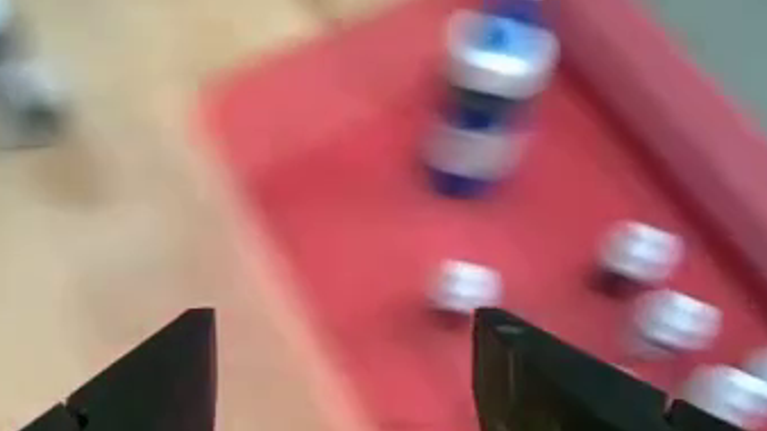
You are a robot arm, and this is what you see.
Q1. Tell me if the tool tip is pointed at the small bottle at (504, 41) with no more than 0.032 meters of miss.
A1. No.

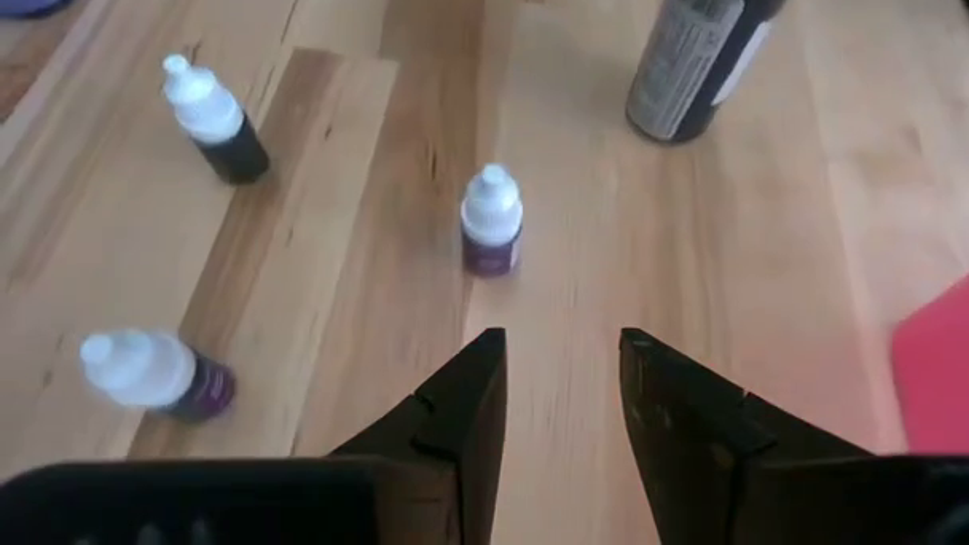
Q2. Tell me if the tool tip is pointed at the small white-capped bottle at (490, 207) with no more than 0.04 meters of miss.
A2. Yes.

